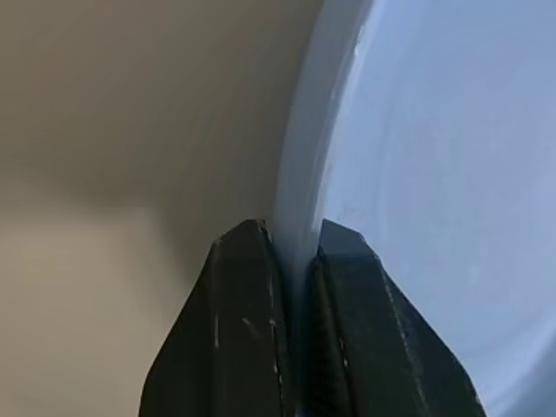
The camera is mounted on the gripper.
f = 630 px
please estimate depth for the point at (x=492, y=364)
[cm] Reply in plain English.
Relative to the camera, the point at (x=492, y=364) sits at a depth of 17.4cm.
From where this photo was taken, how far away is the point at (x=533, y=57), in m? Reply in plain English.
Along the camera's viewing axis, the point at (x=533, y=57) is 0.138m out.
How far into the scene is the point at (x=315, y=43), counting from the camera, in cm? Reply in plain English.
From the lens, the point at (x=315, y=43) is about 7.7cm away.
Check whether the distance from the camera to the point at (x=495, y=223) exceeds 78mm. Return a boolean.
True
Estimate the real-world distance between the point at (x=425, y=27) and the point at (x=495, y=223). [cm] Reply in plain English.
Between the point at (x=425, y=27) and the point at (x=495, y=223), the distance is 5.9cm.
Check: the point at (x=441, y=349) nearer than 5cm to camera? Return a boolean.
False
